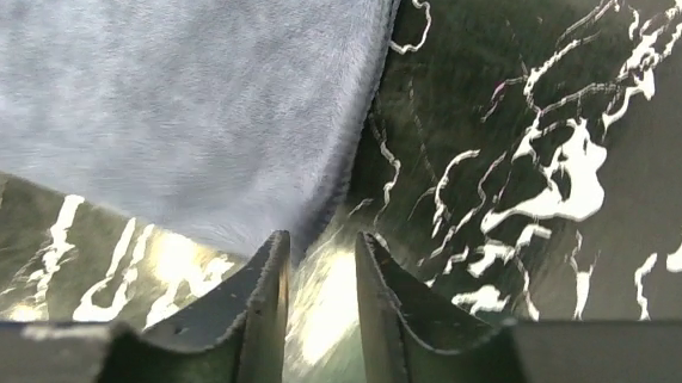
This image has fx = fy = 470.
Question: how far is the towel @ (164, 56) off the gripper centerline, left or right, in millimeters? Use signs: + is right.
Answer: -74

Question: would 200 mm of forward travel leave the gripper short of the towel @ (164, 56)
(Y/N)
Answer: N

